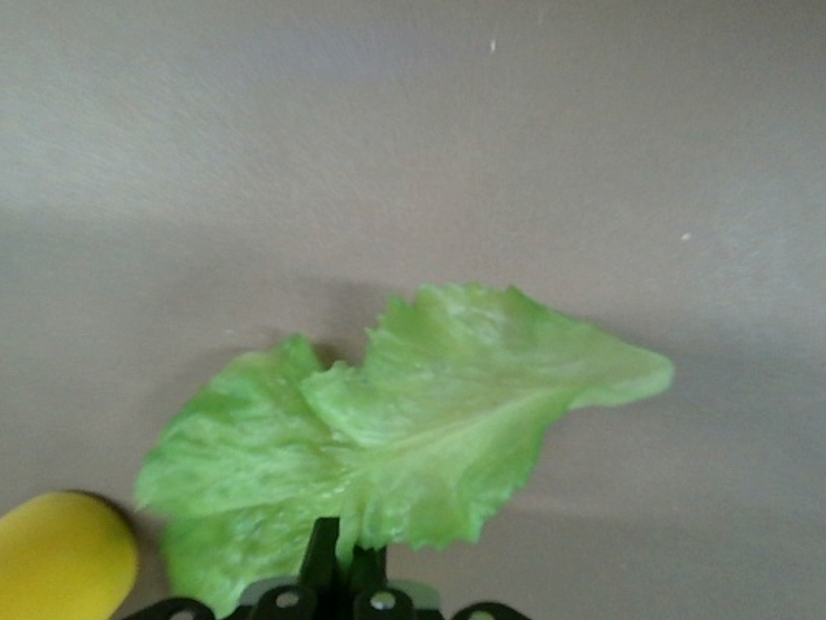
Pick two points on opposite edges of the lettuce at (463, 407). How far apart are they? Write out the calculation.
Actual span ≈ 14.5 cm
Endpoints: (169, 519), (627, 345)
Apparent span = √((627 − 169)² + (519 − 345)²) = 490 px
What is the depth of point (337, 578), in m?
0.137
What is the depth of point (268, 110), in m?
0.183
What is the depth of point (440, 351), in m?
0.160
